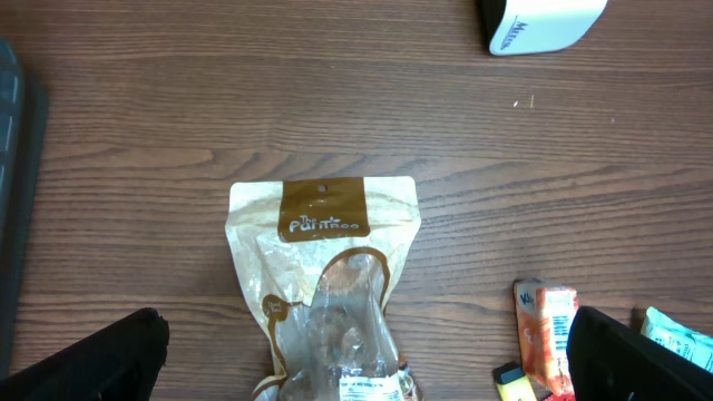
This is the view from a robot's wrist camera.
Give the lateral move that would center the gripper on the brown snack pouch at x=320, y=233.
Left by 2.8 cm.
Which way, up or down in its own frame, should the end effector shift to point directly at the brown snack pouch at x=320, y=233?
Down.
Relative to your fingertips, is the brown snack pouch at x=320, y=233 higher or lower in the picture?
Higher.
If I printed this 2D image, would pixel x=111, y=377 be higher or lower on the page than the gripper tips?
Lower.
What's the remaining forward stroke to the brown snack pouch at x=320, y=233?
16.5 cm.
